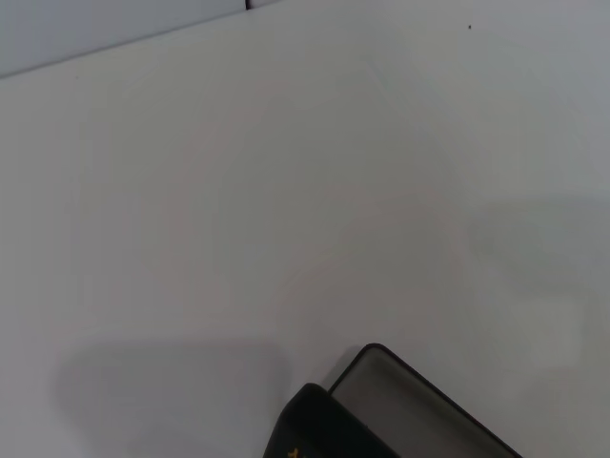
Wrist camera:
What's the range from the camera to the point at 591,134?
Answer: Looks like 36.2 cm.
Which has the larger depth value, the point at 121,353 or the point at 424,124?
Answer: I'd go with the point at 424,124.
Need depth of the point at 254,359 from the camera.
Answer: Roughly 31.2 cm.
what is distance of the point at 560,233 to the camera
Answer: Somewhere near 33.6 cm.
